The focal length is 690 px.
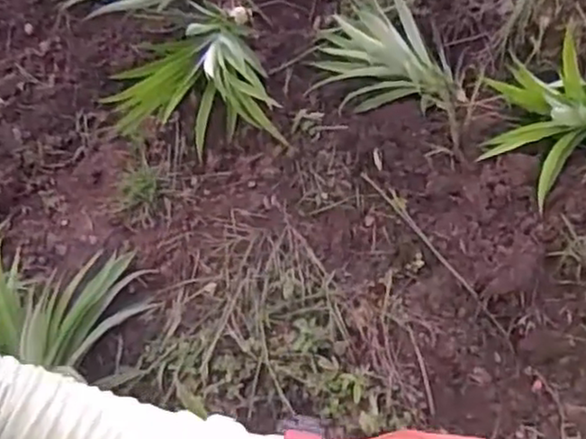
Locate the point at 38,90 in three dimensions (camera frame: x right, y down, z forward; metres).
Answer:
(-0.651, -0.330, 1.776)

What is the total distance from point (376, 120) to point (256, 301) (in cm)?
47.6

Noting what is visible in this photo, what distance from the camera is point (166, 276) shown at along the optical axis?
150.8 cm

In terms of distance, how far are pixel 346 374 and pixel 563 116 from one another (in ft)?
2.26

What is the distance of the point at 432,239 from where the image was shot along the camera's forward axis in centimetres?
142.4

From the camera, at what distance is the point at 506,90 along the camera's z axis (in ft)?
4.88

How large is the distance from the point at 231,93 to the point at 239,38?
6.99 inches

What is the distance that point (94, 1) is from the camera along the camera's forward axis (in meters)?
1.81

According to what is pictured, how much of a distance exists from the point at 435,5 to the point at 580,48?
13.53 inches

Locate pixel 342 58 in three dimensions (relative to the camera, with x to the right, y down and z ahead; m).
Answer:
(0.113, -0.367, 1.570)

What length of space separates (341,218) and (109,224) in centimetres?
52.7

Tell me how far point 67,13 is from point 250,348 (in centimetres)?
105.8

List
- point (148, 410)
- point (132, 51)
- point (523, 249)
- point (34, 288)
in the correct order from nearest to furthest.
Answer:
point (148, 410)
point (523, 249)
point (34, 288)
point (132, 51)

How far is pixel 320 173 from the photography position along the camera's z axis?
1.56 metres

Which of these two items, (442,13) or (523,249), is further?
(442,13)

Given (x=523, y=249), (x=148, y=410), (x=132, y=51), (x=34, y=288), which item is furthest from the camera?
(x=132, y=51)

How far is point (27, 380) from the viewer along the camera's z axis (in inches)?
18.23

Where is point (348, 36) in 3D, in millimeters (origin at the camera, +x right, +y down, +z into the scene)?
(128, -420, 1576)

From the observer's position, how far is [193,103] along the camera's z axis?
1.65 meters

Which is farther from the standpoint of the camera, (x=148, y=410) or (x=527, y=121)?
(x=527, y=121)

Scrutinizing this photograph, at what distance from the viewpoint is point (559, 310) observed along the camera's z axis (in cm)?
133.0

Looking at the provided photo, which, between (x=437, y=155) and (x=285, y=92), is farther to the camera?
(x=285, y=92)

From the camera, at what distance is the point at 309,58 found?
5.271ft
